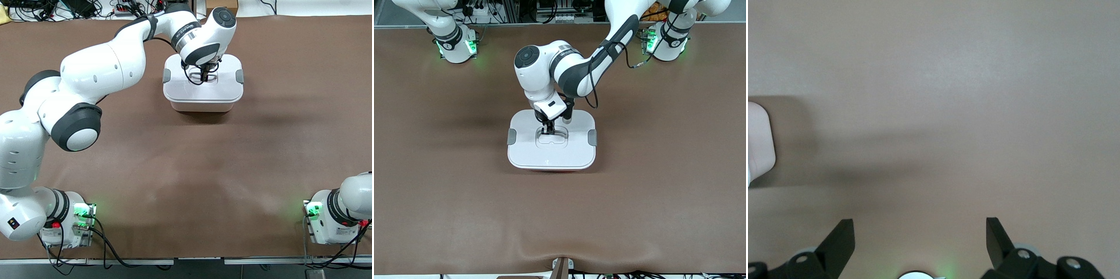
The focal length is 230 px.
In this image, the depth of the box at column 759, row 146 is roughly 0.54 meters.
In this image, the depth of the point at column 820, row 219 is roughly 0.67 meters.
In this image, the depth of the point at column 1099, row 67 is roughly 0.60 meters.
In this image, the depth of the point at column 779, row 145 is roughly 0.62 meters.
